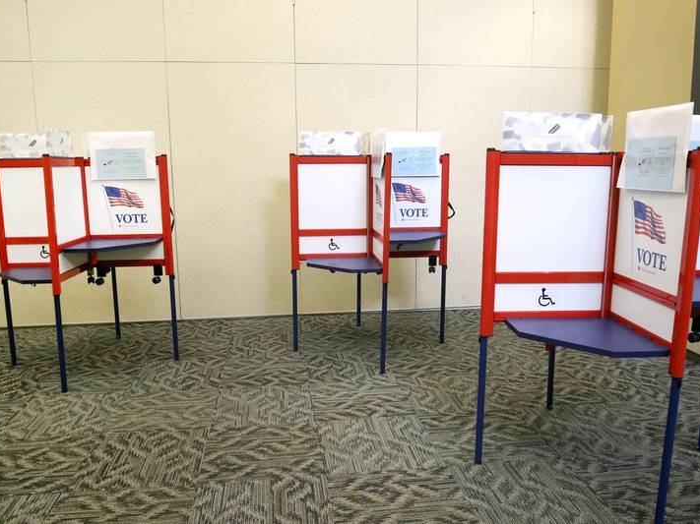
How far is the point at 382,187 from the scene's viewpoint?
3.46 meters

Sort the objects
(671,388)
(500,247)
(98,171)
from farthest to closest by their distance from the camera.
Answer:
(98,171) → (500,247) → (671,388)

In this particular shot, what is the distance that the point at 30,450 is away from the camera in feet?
8.32

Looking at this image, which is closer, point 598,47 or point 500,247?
point 500,247

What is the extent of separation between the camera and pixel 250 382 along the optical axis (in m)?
3.30

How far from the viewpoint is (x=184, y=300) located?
4574 millimetres

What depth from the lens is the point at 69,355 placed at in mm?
3804

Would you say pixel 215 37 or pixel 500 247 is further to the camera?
pixel 215 37

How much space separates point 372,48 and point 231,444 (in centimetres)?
322

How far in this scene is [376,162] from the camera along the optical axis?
3.60 metres

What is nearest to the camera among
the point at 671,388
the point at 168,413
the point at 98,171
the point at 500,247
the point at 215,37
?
the point at 671,388

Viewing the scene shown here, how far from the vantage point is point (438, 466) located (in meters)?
2.37

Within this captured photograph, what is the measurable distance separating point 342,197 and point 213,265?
1.41m

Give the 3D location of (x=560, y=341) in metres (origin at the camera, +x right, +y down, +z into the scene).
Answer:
(0.75, 0.28, 2.04)

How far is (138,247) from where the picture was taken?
3568 mm

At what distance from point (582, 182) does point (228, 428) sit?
6.27 feet

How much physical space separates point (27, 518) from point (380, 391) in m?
1.74

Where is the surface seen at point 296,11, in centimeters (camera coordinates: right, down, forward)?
(-41, -191, 438)

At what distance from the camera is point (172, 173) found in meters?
4.42

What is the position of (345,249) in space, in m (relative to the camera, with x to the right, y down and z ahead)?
(-0.03, -0.08, 3.81)

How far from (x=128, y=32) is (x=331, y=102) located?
1.57 m

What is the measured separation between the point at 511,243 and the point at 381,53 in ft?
9.06
